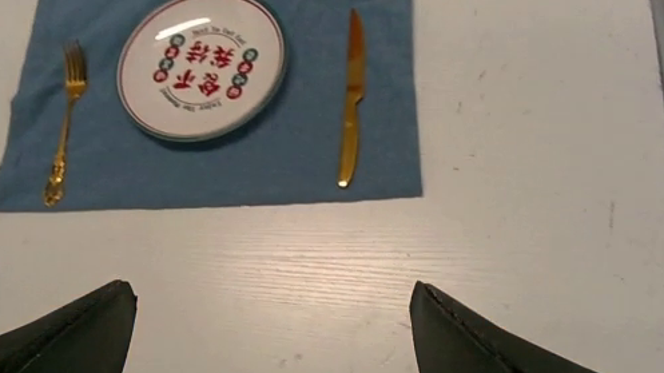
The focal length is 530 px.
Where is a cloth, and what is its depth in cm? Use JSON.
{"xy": [279, 159], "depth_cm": 54.3}
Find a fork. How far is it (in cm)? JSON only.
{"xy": [74, 56], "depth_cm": 63.3}
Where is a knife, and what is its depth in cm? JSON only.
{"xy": [356, 56], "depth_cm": 56.4}
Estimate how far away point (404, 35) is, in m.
0.561
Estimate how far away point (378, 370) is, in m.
0.463
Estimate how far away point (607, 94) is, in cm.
50.2
